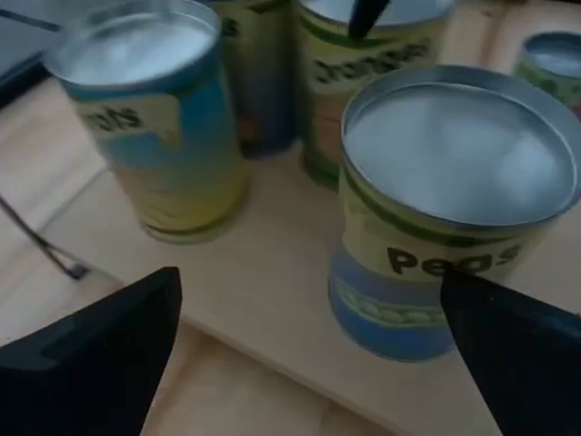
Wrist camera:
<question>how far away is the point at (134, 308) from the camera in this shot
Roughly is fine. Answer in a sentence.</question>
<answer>It's roughly 78 millimetres from the lens.</answer>
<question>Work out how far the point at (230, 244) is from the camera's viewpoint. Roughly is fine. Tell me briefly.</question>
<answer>Estimated at 212 millimetres.</answer>
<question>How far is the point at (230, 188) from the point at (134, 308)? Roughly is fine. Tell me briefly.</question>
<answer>Roughly 132 millimetres.</answer>
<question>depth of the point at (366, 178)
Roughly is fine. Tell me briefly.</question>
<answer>Looks like 109 millimetres.</answer>
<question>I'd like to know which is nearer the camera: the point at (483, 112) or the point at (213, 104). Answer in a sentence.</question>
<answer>The point at (483, 112) is nearer.</answer>
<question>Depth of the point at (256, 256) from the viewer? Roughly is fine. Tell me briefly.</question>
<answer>Looks like 207 millimetres.</answer>
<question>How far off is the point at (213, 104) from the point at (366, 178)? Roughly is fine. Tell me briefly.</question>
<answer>Close to 85 millimetres.</answer>
